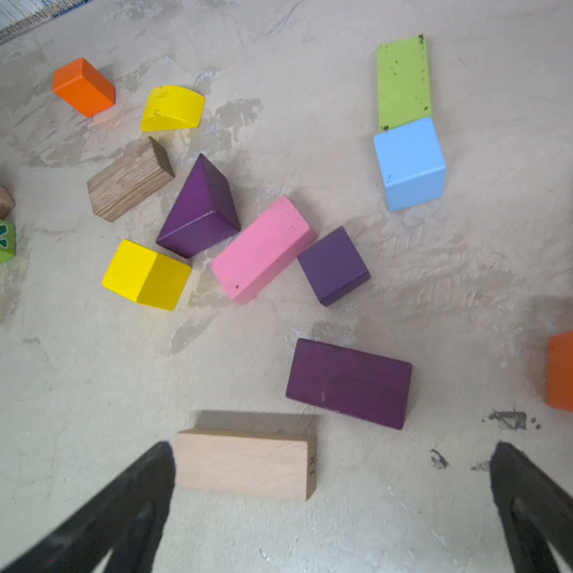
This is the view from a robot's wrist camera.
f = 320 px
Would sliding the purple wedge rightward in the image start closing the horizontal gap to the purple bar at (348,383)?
yes

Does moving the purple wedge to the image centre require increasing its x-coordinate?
yes

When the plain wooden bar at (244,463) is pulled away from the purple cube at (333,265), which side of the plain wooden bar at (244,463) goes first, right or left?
left

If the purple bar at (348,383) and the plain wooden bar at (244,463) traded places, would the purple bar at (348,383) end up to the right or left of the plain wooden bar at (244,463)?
left

